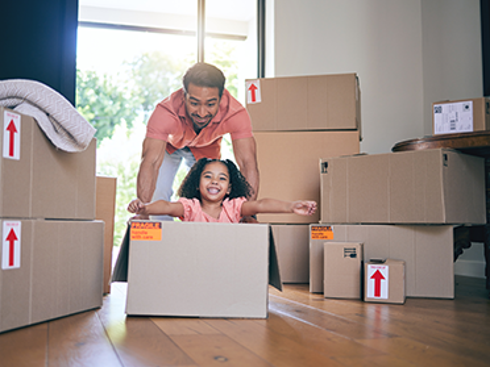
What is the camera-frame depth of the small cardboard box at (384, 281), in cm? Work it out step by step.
Edges: (387, 258), (386, 302)
Real span across the line of sight ≈ 16.8 cm
Apparent span = sqrt((387 - 386)^2 + (302 - 258)^2) = 44 px
Focal length ≈ 470 px
Distance = focal length * real span / apparent span = 470 * 16.8 / 44 = 179.5 cm
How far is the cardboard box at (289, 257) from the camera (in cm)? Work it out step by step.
Edges: (289, 224), (289, 283)
Real span across the line of sight ≈ 30.5 cm
Apparent span = 283 - 224 = 59 px
Distance = focal length * real span / apparent span = 470 * 30.5 / 59 = 243.0 cm
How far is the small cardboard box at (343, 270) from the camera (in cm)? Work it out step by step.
Edges: (343, 241), (343, 298)
Real span across the line of sight ≈ 22.7 cm
Apparent span = 298 - 241 = 57 px
Distance = focal length * real span / apparent span = 470 * 22.7 / 57 = 187.2 cm
